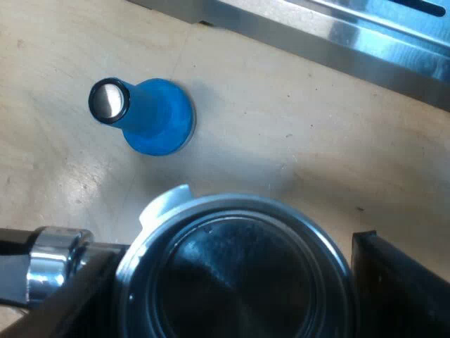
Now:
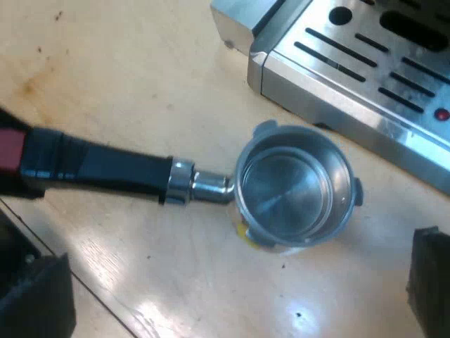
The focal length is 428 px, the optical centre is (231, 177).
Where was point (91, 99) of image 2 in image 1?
out of view
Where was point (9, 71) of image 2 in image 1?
out of view
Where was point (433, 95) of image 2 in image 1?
out of view
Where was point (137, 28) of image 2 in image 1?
out of view
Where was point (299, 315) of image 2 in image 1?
hidden
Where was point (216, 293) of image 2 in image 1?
hidden
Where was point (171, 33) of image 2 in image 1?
out of view
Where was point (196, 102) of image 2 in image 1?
[51, 28]
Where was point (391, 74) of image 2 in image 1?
out of view
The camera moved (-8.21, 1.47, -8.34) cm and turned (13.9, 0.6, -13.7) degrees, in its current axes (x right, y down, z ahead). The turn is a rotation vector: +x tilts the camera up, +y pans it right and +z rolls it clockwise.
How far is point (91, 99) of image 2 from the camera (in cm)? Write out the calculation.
Same point in image 1: out of view, so can't triangulate
Depth by eye ≈ 44.8 cm
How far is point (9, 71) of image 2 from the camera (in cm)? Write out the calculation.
Same point in image 1: out of view, so can't triangulate
Depth by eye ≈ 48.3 cm
